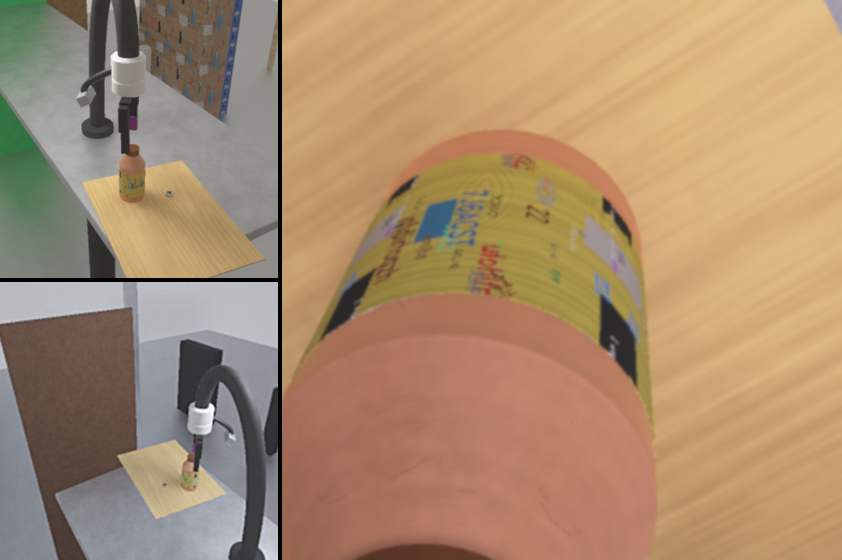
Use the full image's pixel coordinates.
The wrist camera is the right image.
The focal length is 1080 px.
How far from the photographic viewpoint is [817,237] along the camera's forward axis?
229mm

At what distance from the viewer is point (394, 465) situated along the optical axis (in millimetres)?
134

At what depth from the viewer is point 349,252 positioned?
9.25 inches

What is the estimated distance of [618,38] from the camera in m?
0.21

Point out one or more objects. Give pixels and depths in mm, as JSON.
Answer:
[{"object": "bottle", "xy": [467, 436], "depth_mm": 135}]

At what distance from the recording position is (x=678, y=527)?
263 millimetres

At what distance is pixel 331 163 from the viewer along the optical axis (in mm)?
226

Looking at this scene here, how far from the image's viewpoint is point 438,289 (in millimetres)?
156

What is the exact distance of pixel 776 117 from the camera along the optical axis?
0.715 feet
